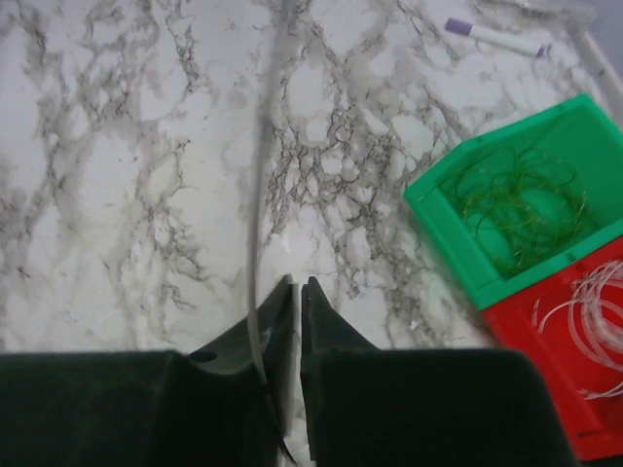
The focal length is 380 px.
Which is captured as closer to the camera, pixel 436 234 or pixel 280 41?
pixel 436 234

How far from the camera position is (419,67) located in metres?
0.447

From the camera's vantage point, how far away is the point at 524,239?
361 mm

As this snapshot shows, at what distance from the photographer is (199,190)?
0.363 meters

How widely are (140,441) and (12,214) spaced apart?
406 mm

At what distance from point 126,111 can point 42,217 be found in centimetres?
13.4

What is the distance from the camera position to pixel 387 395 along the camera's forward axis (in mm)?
31

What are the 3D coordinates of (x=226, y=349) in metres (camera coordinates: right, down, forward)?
(-0.018, 0.024, 0.079)

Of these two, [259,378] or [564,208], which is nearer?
[259,378]

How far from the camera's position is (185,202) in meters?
0.357

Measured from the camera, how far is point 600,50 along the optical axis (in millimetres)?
492

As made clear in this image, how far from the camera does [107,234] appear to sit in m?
0.339

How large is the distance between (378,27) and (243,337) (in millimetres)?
483

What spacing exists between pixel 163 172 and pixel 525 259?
0.352 metres

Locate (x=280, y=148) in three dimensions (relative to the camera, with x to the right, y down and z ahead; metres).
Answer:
(-0.034, -0.089, 0.388)

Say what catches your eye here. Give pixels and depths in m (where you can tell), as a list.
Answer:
- red bin [584,410]: 0.267 m
- small marker [492,37]: 0.472 m
- whitish strand [254,224]

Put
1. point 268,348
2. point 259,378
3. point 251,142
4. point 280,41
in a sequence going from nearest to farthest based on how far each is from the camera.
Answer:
point 259,378 < point 268,348 < point 251,142 < point 280,41

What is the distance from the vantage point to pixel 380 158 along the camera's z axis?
1.287 ft
